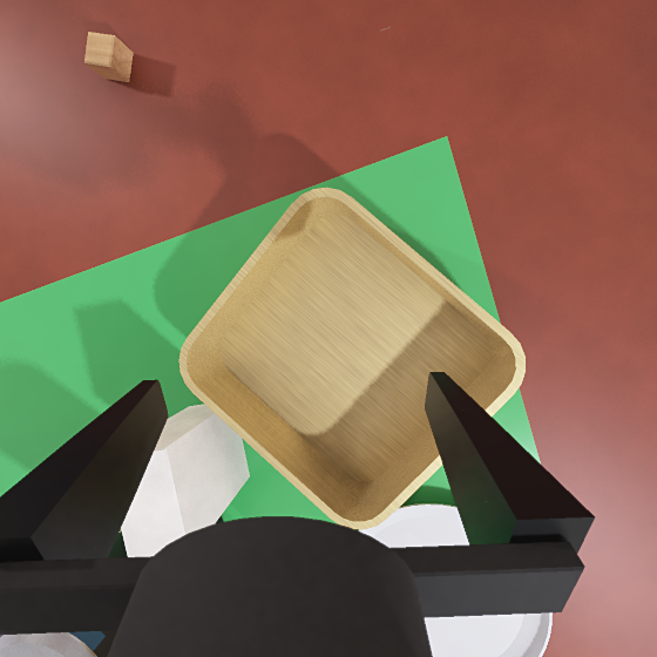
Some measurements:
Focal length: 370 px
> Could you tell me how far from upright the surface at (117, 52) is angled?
2°
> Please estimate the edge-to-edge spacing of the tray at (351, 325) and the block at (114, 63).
15.7 cm
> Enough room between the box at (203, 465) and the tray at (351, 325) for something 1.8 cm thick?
No
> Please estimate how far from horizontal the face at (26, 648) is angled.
2°
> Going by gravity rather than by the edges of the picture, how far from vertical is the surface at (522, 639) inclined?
70°
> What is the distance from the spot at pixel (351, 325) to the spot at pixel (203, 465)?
12.1 cm
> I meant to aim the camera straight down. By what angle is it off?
10°
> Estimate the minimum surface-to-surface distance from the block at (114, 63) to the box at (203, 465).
22.7 cm
